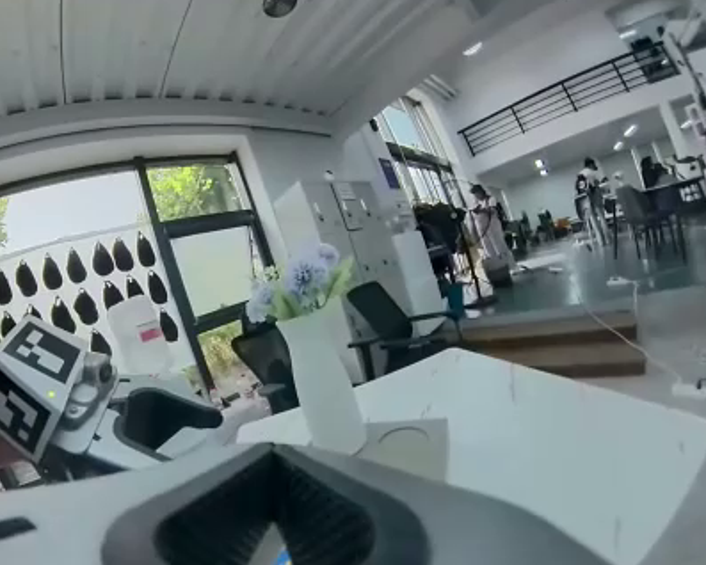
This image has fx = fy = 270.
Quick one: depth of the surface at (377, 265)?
Roughly 2.39 m from the viewpoint.
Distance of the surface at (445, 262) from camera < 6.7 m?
yes
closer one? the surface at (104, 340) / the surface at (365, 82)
Pretty sure it's the surface at (104, 340).
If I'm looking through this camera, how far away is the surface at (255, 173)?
2.32 m.
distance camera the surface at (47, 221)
1.17 m, roughly.
